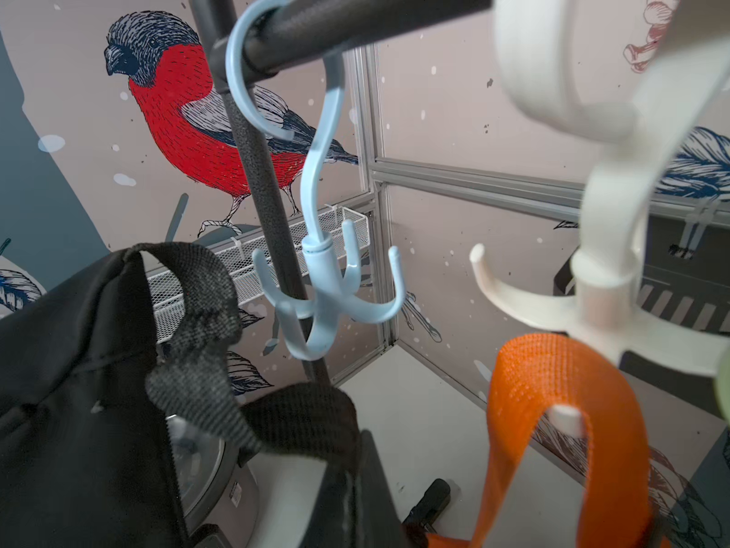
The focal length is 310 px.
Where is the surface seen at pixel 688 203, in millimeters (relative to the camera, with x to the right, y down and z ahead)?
(292, -60, 289)

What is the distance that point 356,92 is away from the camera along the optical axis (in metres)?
0.562

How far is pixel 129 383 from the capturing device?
0.345 feet

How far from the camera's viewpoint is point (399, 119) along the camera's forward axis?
0.553m

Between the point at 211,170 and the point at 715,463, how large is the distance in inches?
29.84

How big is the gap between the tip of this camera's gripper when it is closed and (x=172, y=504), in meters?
0.082

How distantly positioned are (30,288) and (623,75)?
28.78 inches

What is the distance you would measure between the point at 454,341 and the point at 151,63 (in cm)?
67.5

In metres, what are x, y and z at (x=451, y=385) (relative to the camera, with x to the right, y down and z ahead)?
(0.190, 0.230, 0.690)

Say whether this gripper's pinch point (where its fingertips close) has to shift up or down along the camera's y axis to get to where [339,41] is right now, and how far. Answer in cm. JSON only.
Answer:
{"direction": "up", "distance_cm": 10.8}

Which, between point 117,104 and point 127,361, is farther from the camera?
point 117,104

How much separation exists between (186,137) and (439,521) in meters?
0.653

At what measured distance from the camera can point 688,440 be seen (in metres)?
0.403

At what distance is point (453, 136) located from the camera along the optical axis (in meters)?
0.488

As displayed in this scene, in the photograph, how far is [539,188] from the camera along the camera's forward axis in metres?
0.389

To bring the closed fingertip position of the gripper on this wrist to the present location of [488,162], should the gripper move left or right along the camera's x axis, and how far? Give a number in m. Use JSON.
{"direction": "right", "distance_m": 0.185}

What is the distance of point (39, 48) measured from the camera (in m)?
0.321

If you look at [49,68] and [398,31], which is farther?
[49,68]

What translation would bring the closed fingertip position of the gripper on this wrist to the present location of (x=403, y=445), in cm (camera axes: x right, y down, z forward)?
(7.3, 24.7, 48.1)

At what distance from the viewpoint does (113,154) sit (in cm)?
39.0

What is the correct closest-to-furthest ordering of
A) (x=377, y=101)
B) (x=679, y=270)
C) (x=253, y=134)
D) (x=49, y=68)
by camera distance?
(x=253, y=134)
(x=679, y=270)
(x=49, y=68)
(x=377, y=101)

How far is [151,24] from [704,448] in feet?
2.756

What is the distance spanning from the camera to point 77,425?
9.6cm

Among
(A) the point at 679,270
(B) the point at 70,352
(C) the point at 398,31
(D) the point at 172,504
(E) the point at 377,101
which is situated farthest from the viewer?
(E) the point at 377,101

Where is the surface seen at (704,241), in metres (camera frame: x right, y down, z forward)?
(0.298, -0.027, 0.282)

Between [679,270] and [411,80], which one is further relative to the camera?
[411,80]

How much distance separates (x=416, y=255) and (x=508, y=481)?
0.565m
